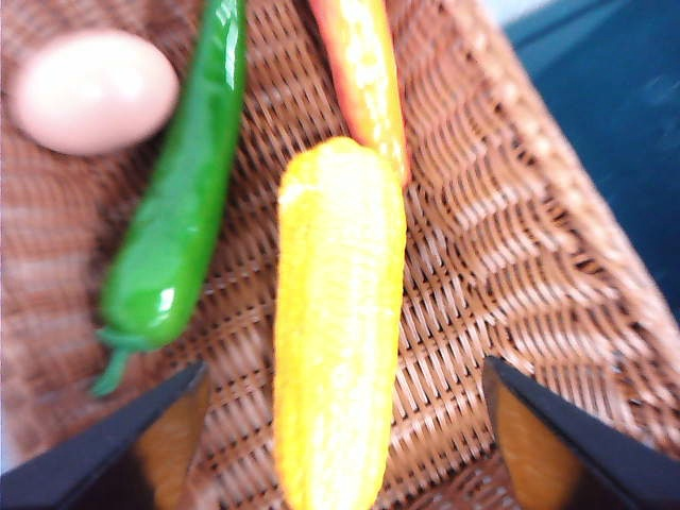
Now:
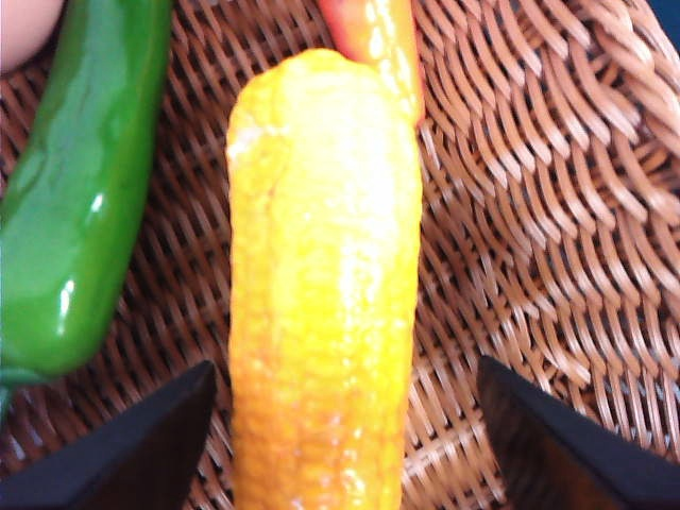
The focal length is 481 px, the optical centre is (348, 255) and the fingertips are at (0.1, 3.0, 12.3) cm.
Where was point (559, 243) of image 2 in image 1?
[504, 268]
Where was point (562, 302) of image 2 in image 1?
[509, 312]
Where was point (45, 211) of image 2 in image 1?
[160, 236]
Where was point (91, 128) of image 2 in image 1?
[191, 184]
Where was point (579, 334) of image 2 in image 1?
[523, 335]
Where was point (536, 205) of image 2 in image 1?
[487, 241]
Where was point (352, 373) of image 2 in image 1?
[358, 341]
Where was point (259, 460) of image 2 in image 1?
[295, 398]
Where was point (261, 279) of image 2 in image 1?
[299, 281]
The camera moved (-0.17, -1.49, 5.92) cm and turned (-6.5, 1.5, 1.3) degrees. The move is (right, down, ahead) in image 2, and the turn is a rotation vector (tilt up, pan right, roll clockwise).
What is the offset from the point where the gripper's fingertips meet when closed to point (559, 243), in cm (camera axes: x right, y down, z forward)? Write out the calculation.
In image 1: (504, 268)
Lens distortion: small
With the camera's turn undone = (504, 268) rotated by (6.5, -1.5, -1.3) degrees = (490, 210)
Shift in x = 490 − 559 = -69 px
Pixels from centre = 490 − 348 = 142 px
Depth = (focal length × move right − pixels from centre × move ahead) ÷ shift = (481 × (-0.17) − 142 × 5.92) ÷ (-69) = (-81.77 − 840.64) ÷ (-69) = -922.41 ÷ (-69) = 13.4 cm
Right of the camera = (x − centre x) × depth ÷ focal length = (559 − 348) × 13.4 ÷ 481 = 5.9 cm
Down from the camera = (y − centre y) × depth ÷ focal length = (243 − 255) × 13.4 ÷ 481 = -0.3 cm
From the fingertips = (right, down, depth) − fingertips = (5.9, -0.3, 13.4) − (0.1, 3.0, 12.3) = (5.8, -3.3, 1.1) cm
Between the fingers? no
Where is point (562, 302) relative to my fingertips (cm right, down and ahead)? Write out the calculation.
In image 1: (509, 312)
Lens distortion: small
With the camera's turn undone = (509, 312) rotated by (6.5, -1.5, -1.3) degrees = (495, 253)
Shift in x = 495 − 562 = -67 px
Pixels from centre = 495 − 348 = 147 px
Depth = (focal length × move right − pixels from centre × move ahead) ÷ shift = (481 × (-0.17) − 147 × 5.92) ÷ (-67) = (-81.77 − 870.24) ÷ (-67) = -952.01 ÷ (-67) = 14.2 cm
Right of the camera = (x − centre x) × depth ÷ focal length = (562 − 348) × 14.2 ÷ 481 = 6.3 cm
Down from the camera = (y − centre y) × depth ÷ focal length = (302 − 255) × 14.2 ÷ 481 = 1.4 cm
From the fingertips = (right, down, depth) − fingertips = (6.3, 1.4, 14.2) − (0.1, 3.0, 12.3) = (6.2, -1.6, 1.9) cm
Between the fingers? no
